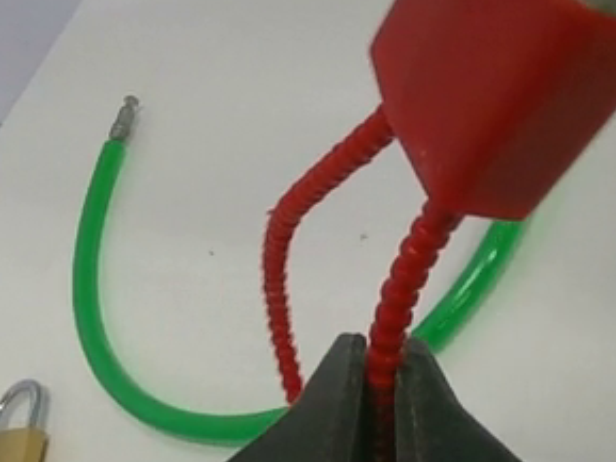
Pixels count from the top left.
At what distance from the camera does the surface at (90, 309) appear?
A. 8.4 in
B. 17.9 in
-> B
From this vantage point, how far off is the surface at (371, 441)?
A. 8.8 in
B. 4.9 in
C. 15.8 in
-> B
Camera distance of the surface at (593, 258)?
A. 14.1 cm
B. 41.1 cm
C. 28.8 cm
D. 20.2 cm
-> C
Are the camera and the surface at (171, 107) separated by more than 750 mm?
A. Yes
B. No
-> B
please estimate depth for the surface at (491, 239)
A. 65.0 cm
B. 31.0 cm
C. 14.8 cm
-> B
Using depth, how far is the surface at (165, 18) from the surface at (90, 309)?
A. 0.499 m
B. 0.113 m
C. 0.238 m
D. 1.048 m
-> C
